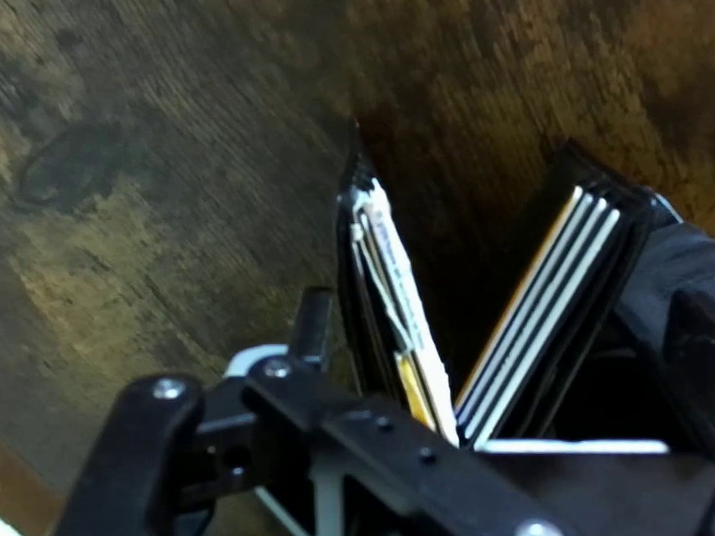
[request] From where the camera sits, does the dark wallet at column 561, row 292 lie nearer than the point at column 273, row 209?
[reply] yep
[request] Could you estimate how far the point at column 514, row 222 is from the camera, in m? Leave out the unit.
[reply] 0.240
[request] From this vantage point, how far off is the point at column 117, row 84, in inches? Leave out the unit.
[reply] 8.6
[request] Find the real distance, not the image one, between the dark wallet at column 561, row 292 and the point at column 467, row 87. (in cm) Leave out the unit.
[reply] 8.9
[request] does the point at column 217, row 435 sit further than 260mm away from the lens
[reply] nope
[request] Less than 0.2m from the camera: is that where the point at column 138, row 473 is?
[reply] yep
